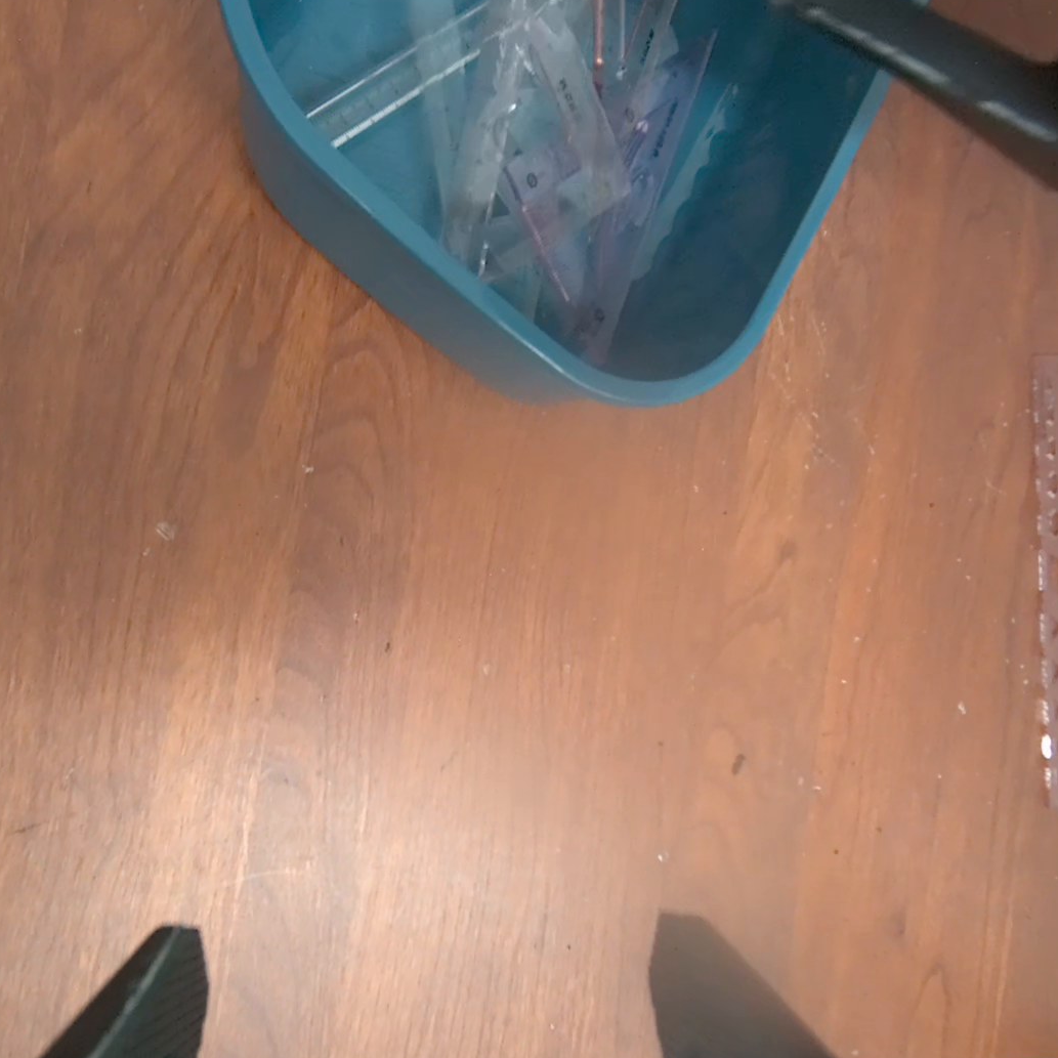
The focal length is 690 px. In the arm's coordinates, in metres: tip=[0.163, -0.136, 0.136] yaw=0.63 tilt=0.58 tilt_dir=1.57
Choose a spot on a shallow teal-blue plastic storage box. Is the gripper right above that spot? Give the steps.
Shallow teal-blue plastic storage box: pixel (316, 182)
Going straight down, the gripper lands at: (290, 713)
Gap right in the image ~ -0.001 m
Gap up in the image ~ 0.132 m
Image right, in the arm's axes = (cos(yaw), sin(yaw)) = (cos(0.63), sin(0.63)) = (0.808, 0.589)
Image up, in the arm's axes = (-sin(yaw), cos(yaw)) = (-0.589, 0.808)
Move = gap right * image right + gap up * image up = -0.001 * (0.808, 0.589) + 0.132 * (-0.589, 0.808) = (-0.079, 0.106) m
Goal = tip + move = (0.163, -0.136) + (-0.079, 0.106) = (0.084, -0.030) m
Length of the move = sqrt((-0.079)**2 + 0.106**2) = 0.132 m
Lined up (within 0.02 m)? 0.132 >= 0.02, so no
